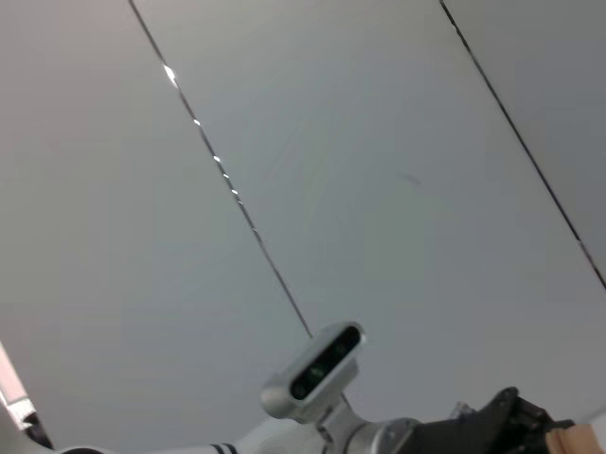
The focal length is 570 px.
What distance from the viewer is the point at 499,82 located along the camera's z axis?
82.7cm

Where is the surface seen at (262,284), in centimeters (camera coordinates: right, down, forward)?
(-6.6, 8.0, 81.3)

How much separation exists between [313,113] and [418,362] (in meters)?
0.387

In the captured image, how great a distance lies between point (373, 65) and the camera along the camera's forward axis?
843 mm

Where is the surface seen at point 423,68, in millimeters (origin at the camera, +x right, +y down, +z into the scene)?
(167, -234, 843)

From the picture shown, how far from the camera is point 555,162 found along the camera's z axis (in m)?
0.799

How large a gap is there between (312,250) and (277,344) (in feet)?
0.466

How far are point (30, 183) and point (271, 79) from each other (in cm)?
37.2

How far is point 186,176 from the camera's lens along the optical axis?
0.825m

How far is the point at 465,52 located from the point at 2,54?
66.9cm

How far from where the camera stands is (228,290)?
2.662 ft

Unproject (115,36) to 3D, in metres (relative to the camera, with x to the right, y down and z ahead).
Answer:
(-0.279, -0.278, 0.836)

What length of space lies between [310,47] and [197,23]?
16.9cm

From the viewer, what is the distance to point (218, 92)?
0.836 meters

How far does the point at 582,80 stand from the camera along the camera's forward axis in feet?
2.305

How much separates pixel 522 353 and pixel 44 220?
69.8 centimetres

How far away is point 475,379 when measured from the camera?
2.661 ft

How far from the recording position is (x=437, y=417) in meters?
0.808
